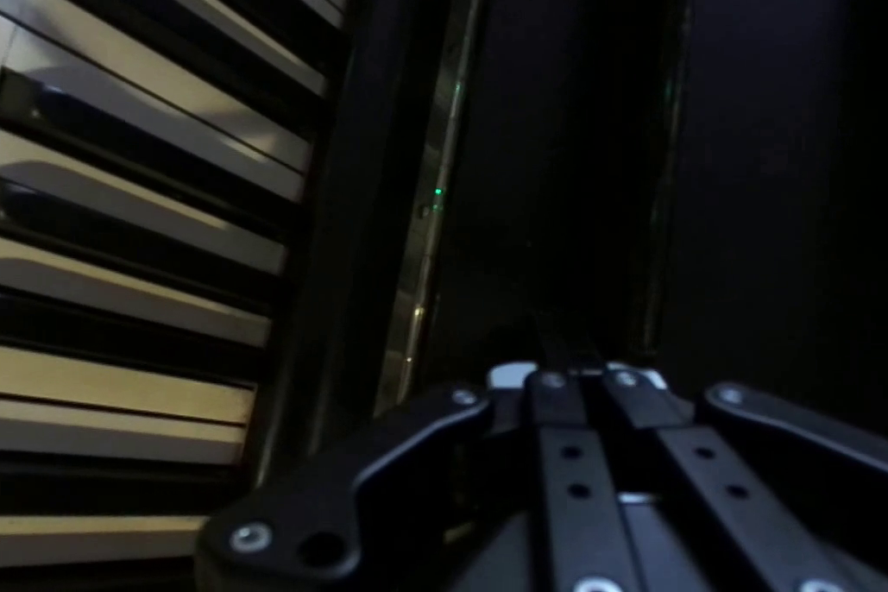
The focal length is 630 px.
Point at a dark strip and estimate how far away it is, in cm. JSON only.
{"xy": [32, 110], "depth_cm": 16.5}
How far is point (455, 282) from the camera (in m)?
0.194
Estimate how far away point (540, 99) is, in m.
0.209
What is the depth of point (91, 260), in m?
0.178
